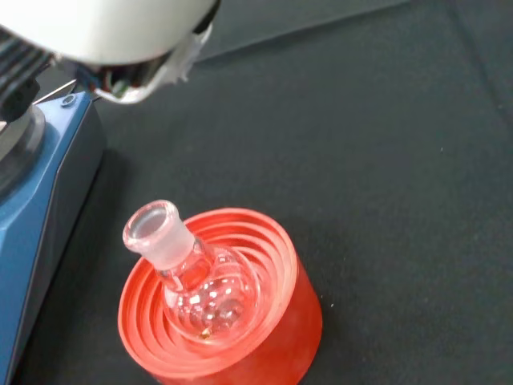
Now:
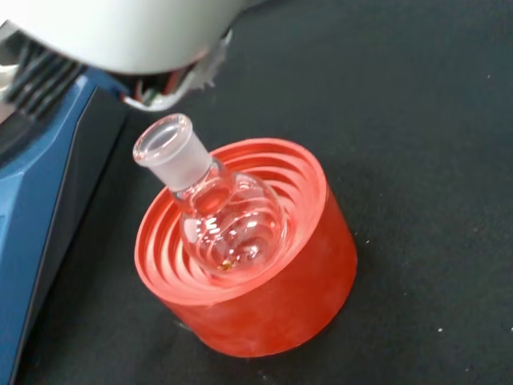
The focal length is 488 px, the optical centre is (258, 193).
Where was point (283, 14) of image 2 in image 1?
[255, 61]
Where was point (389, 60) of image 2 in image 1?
[352, 122]
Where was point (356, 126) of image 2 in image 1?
[322, 187]
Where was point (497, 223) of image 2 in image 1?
[444, 295]
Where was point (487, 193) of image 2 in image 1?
[436, 265]
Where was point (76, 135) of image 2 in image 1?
[56, 184]
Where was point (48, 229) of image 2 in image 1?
[29, 281]
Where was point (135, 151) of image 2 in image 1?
[126, 237]
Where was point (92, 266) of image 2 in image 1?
[70, 315]
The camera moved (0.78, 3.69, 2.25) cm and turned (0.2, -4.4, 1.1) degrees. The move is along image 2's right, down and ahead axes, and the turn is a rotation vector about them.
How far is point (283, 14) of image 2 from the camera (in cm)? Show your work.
Same point in image 1: (255, 61)
Lens distortion: small
Without the rotation = (255, 61) rotated by (-0.2, 4.4, -1.1) degrees = (290, 62)
Disparity in y = 62 - 14 = 48 px
Pixels from centre = 62 - 193 = -131 px
Depth = (focal length * move down - pixels from centre * move ahead) / disparity = (488 * 3.69 - (-131) * 2.25) / 48 = (1800.72 - (-294.75)) / 48 = 2095.47 / 48 = 43.7 cm
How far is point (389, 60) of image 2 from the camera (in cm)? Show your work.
Same point in image 1: (352, 122)
Lens distortion: small
Without the rotation = (352, 122) rotated by (-0.2, 4.4, -1.1) degrees = (390, 120)
Disparity in y = 120 - 60 = 60 px
Pixels from centre = 120 - 193 = -73 px
Depth = (focal length * move down - pixels from centre * move ahead) / disparity = (488 * 3.69 - (-73) * 2.25) / 60 = (1800.72 - (-164.25)) / 60 = 1964.97 / 60 = 32.7 cm
